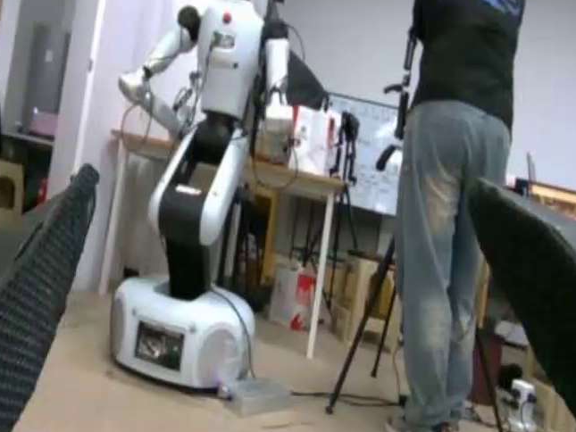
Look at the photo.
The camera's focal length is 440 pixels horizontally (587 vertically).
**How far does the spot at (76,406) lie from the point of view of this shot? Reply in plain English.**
3.7 feet, roughly.

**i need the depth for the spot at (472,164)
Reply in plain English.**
Close to 4.5 feet.

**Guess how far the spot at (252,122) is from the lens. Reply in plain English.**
Roughly 5.9 feet.

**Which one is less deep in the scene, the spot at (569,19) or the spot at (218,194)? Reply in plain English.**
That's the spot at (218,194).

